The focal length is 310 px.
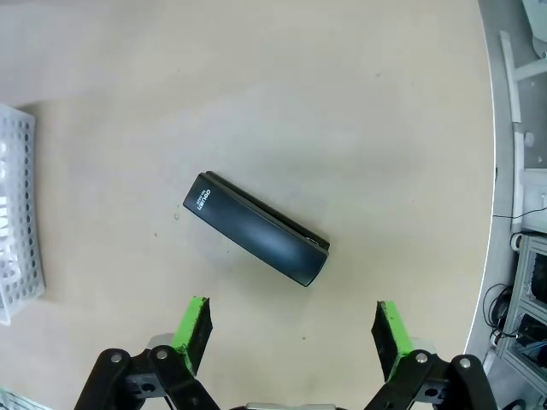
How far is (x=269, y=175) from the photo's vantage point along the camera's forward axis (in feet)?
0.829

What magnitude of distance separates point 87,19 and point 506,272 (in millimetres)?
1459

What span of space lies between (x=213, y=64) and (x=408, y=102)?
172 millimetres

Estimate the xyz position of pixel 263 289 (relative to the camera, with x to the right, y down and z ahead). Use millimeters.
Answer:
(-9, 69, 264)

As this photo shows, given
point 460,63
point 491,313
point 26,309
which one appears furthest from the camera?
point 491,313

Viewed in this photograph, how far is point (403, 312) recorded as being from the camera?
0.265m

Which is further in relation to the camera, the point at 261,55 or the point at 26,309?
the point at 26,309

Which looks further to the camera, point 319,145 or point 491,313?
point 491,313

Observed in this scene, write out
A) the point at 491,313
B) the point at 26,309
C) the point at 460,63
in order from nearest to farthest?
the point at 460,63, the point at 26,309, the point at 491,313

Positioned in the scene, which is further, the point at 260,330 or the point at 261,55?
the point at 260,330

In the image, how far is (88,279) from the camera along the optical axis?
26.9 centimetres

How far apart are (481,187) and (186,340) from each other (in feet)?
0.915

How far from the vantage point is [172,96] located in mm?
246

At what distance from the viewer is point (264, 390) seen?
27.8cm

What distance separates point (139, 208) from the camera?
259mm

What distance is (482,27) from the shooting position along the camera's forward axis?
0.228 m

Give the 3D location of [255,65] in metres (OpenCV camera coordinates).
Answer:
(-0.015, -0.122, 0.242)

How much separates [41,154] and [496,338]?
1480mm

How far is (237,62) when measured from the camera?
24.2 centimetres

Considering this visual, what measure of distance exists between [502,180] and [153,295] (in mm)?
1275

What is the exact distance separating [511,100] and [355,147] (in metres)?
1.223

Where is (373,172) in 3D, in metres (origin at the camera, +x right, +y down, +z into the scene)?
(0.084, -0.032, 0.250)

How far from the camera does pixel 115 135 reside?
251 millimetres
